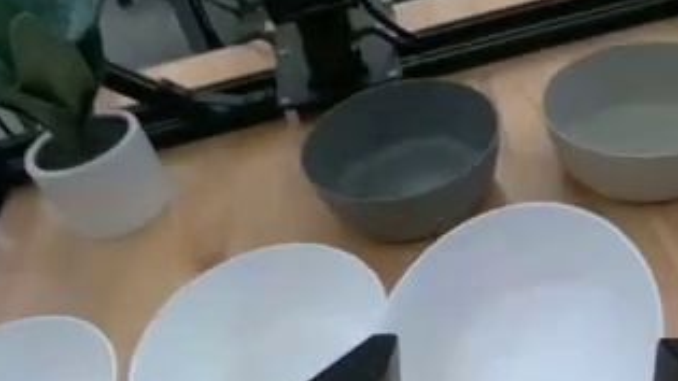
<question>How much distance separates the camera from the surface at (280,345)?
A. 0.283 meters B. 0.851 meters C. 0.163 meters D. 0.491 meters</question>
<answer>D. 0.491 meters</answer>
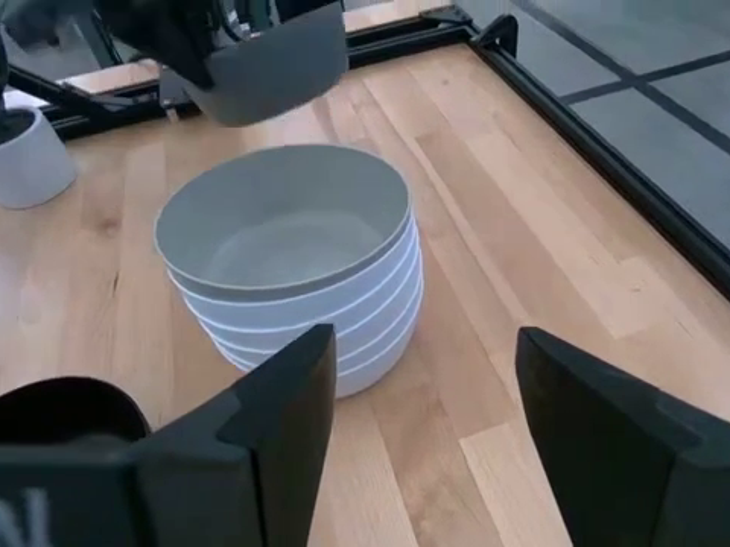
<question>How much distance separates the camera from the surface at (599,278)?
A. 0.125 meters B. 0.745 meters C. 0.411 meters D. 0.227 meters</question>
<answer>C. 0.411 meters</answer>
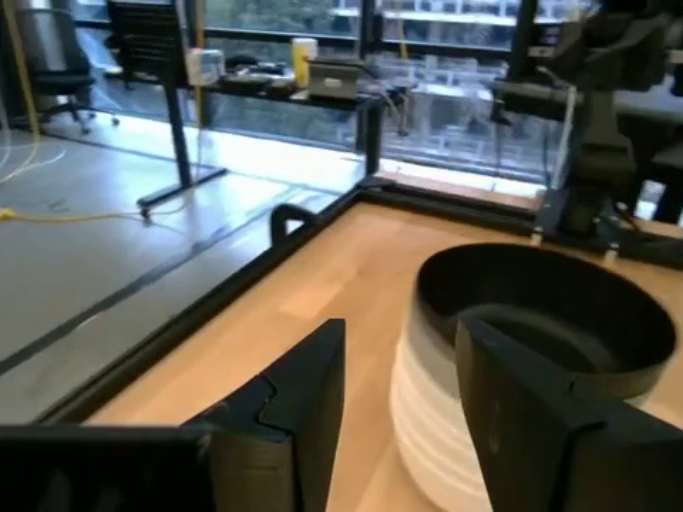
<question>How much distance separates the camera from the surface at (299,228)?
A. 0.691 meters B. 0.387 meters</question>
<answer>A. 0.691 meters</answer>
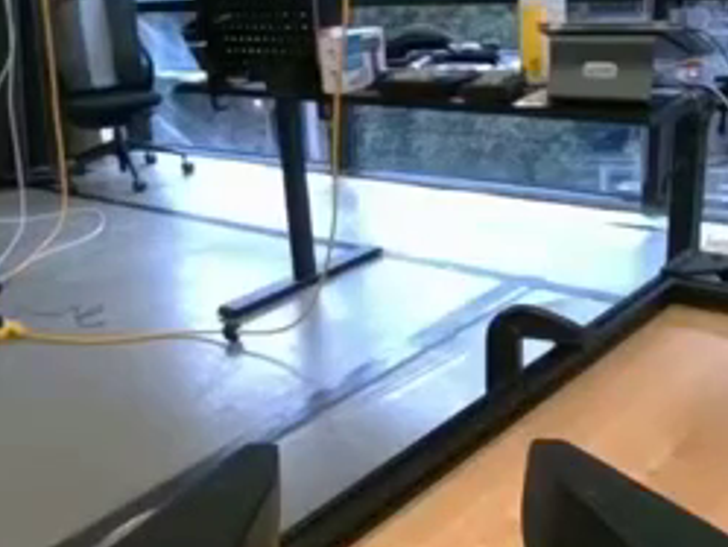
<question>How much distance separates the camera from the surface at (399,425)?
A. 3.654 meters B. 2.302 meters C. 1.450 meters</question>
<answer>B. 2.302 meters</answer>
